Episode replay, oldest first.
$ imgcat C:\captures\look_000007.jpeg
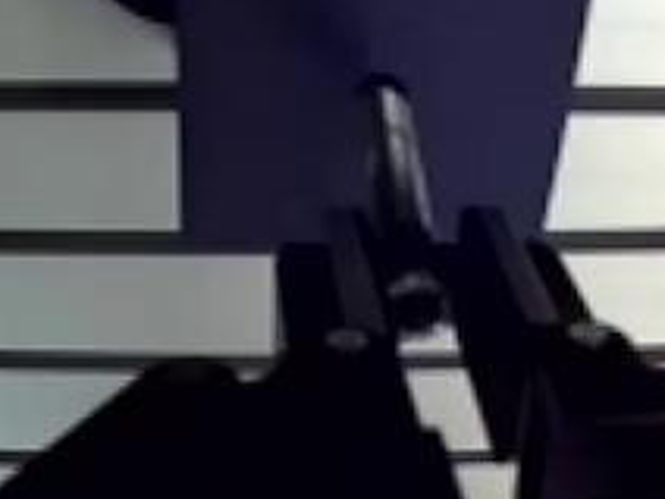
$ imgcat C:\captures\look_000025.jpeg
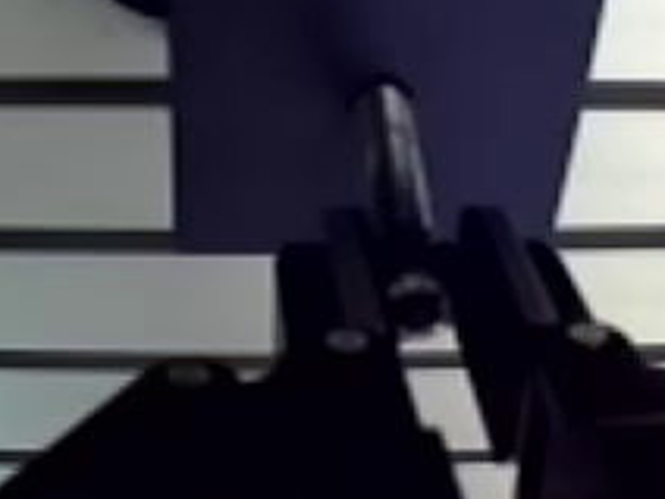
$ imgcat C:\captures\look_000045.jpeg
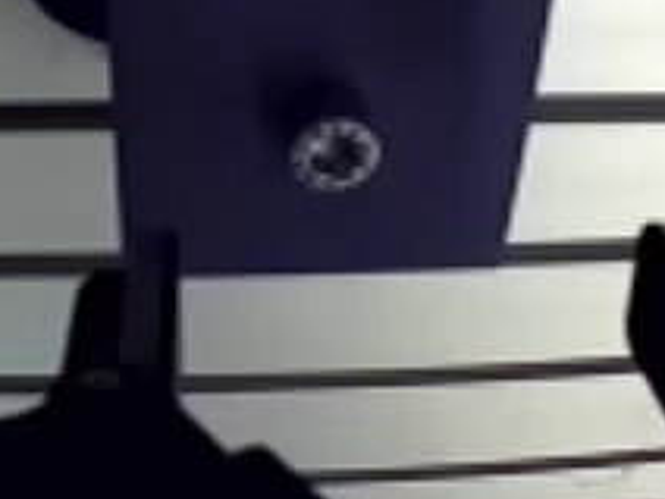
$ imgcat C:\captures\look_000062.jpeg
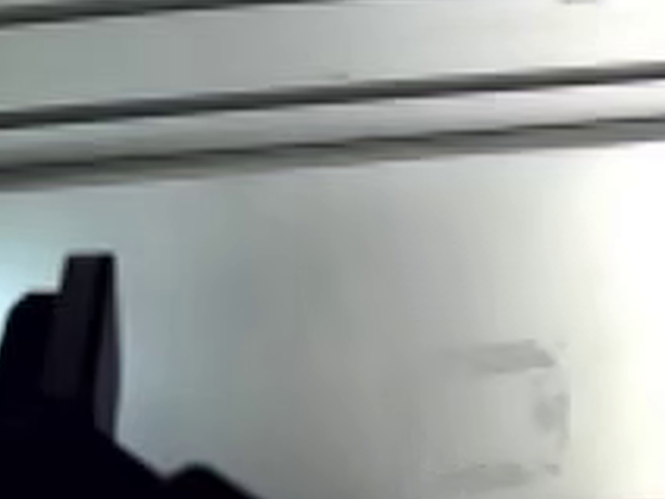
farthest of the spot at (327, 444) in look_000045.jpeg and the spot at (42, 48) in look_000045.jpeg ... spot at (327, 444) in look_000045.jpeg
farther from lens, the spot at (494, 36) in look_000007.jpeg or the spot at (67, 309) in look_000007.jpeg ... spot at (67, 309) in look_000007.jpeg
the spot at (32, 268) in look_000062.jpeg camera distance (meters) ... 0.568
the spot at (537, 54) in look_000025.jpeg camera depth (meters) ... 0.206
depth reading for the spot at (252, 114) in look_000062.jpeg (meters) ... 0.554
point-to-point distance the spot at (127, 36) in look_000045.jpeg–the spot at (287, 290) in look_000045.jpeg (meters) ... 0.152
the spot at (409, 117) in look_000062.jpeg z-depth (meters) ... 0.562
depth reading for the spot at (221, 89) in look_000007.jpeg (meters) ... 0.217
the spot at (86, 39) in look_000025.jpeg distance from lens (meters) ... 0.278
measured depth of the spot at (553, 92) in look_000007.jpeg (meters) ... 0.223
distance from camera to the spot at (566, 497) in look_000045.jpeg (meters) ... 0.423
